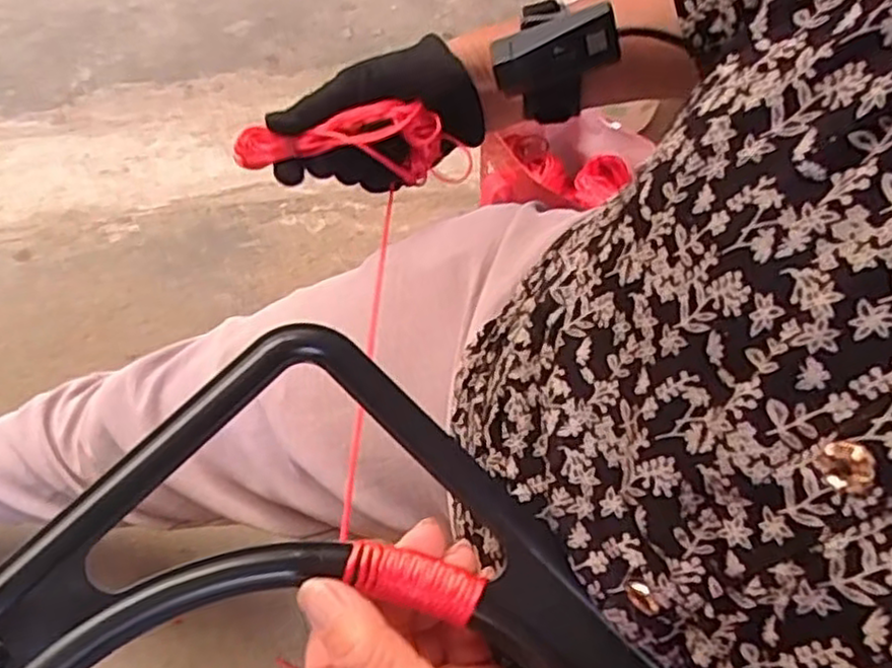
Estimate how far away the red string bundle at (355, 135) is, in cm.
48.1
